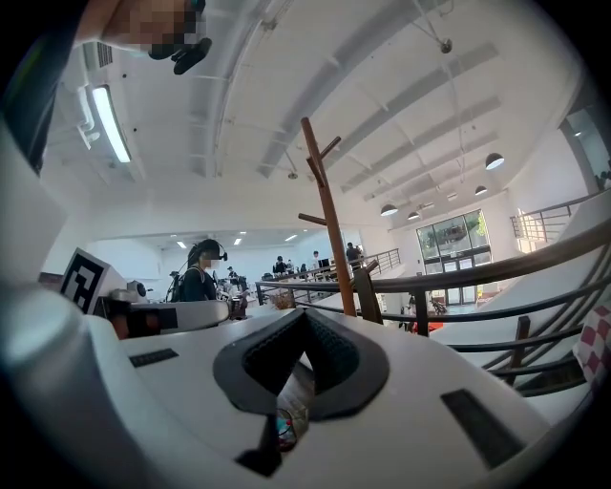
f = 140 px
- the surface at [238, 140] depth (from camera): 2.372 m.
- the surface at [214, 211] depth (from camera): 2.919 m.
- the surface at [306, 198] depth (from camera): 4.353 m.
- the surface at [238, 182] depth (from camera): 3.234 m.
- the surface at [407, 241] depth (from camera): 6.197 m.
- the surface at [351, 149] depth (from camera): 3.163 m.
